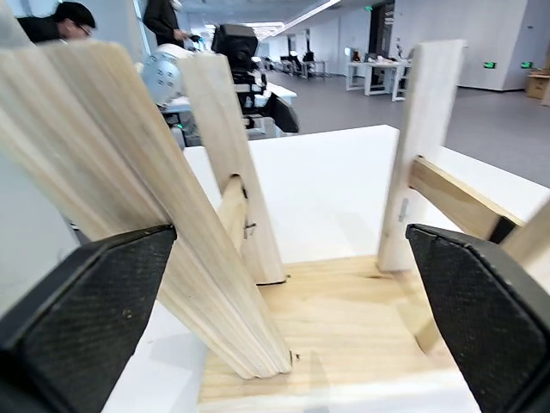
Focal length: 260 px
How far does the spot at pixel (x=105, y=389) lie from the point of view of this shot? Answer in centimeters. About 6.2 cm from the camera.
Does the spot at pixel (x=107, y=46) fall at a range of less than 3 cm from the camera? no
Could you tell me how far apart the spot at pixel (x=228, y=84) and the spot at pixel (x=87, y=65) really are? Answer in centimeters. Best guess: 13.8 cm.
